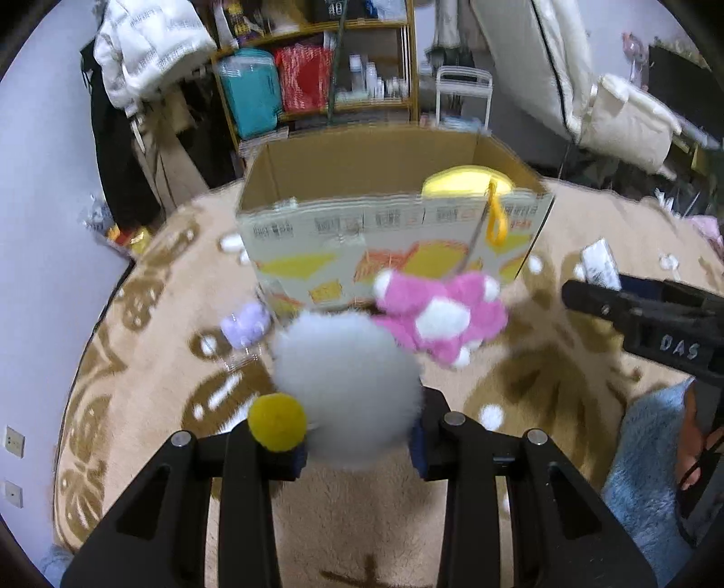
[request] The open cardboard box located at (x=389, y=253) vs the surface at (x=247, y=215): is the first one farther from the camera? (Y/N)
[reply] Y.
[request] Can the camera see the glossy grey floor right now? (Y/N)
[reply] N.
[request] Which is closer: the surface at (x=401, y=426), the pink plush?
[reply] surface at (x=401, y=426)
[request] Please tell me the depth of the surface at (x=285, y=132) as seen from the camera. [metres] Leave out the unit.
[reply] 0.866
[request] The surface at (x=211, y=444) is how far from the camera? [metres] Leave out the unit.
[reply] 0.066
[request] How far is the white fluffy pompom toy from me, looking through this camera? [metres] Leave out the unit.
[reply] 0.076
